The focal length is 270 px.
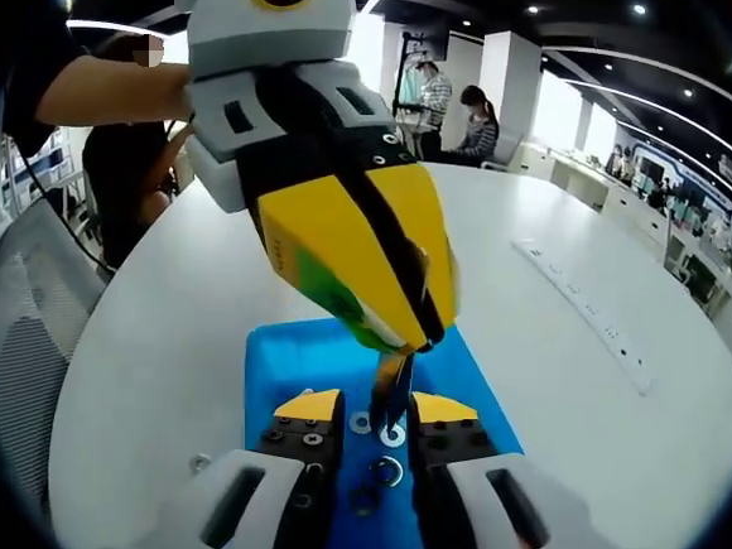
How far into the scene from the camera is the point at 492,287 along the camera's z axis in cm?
27.6

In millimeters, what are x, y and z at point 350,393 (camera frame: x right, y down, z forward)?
(-11, 80, 168)

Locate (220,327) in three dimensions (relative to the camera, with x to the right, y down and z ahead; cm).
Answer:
(-12.7, 4.6, 20.5)

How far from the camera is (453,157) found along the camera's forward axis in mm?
1939

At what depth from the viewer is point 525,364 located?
192 mm

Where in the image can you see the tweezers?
[391,395]

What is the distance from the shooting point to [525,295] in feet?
0.873

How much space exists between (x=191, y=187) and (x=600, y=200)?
344.5cm

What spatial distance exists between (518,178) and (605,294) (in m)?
0.610

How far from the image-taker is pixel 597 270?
329mm

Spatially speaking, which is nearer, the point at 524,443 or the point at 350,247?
the point at 350,247

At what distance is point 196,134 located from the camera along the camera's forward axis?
67 millimetres

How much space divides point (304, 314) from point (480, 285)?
7.38 inches

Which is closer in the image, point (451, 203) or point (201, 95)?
point (201, 95)

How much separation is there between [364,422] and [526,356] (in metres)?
0.153

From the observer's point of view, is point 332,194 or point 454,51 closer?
point 332,194

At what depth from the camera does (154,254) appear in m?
0.281

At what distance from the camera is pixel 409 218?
68mm
